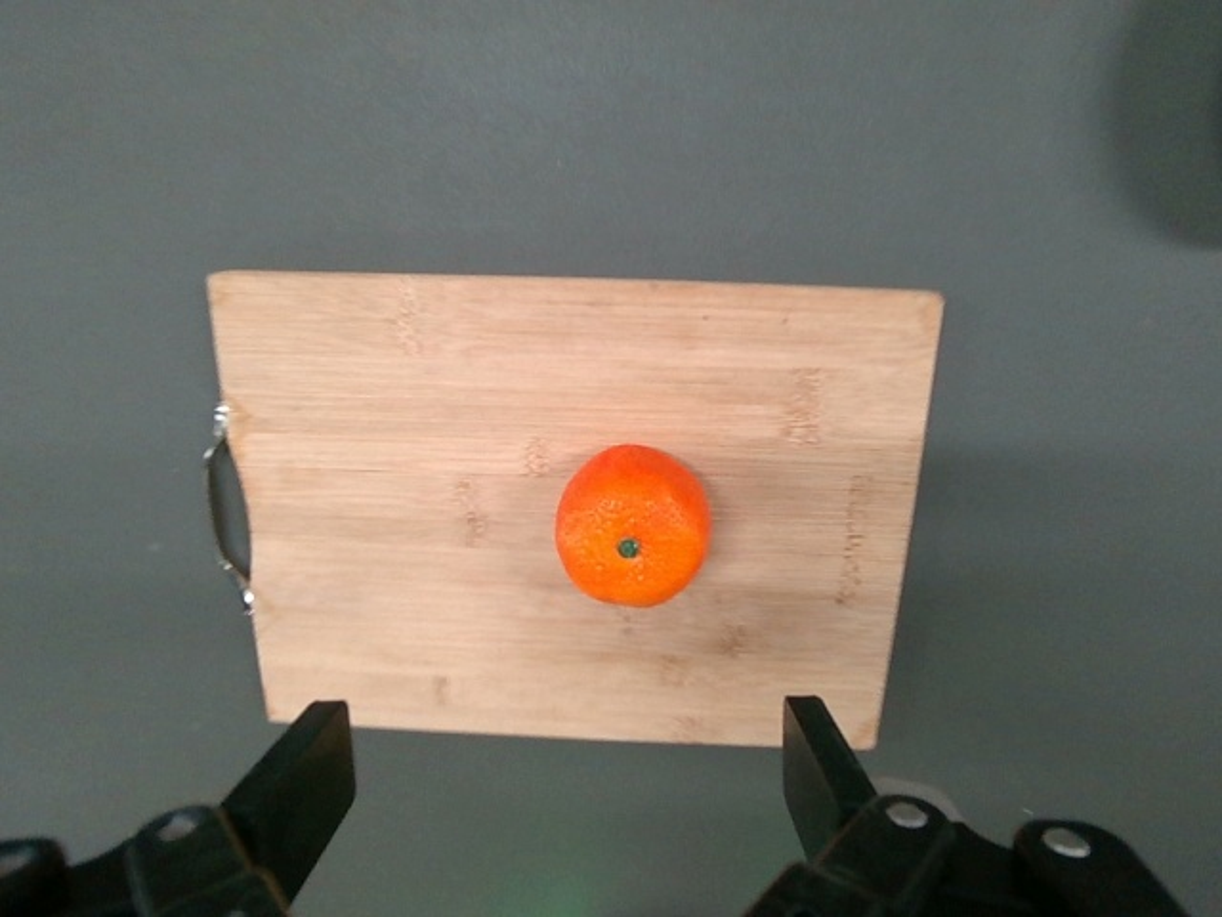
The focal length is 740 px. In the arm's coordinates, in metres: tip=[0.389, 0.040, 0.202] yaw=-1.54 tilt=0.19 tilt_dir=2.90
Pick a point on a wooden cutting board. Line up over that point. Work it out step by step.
Wooden cutting board: at (417, 415)
Where the gripper would land: (608, 525)
Offset right in the picture ~ -0.094 m
Offset up in the picture ~ 0.036 m
Picture right, in the arm's axes = (cos(yaw), sin(yaw)) = (cos(-1.54), sin(-1.54)) = (0.031, -1.000)
Picture up, in the arm's axes = (-sin(yaw), cos(yaw)) = (1.000, 0.031)
Move = offset right * picture right + offset up * picture up = -0.094 * (0.031, -1.000) + 0.036 * (1.000, 0.031) = (0.033, 0.095) m
New position = tip + move = (0.389, 0.040) + (0.033, 0.095) = (0.422, 0.135) m
Length of the move = sqrt(0.033**2 + 0.095**2) = 0.101 m
Lined up already (within 0.02 m)? 0.101 >= 0.02, so no
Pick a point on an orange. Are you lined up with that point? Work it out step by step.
Orange: at (634, 524)
Where the gripper would land: (608, 525)
Offset right in the picture ~ 0.011 m
Offset up in the picture ~ 0.001 m
Picture right, in the arm's axes = (cos(yaw), sin(yaw)) = (cos(-1.54), sin(-1.54)) = (0.031, -1.000)
Picture up, in the arm's axes = (-sin(yaw), cos(yaw)) = (1.000, 0.031)
Move = offset right * picture right + offset up * picture up = 0.011 * (0.031, -1.000) + 0.001 * (1.000, 0.031) = (0.001, -0.011) m
New position = tip + move = (0.389, 0.040) + (0.001, -0.011) = (0.390, 0.029) m
Length of the move = sqrt(0.001**2 + (-0.011)**2) = 0.011 m
Lined up (within 0.02 m)? 0.011 < 0.02, so yes
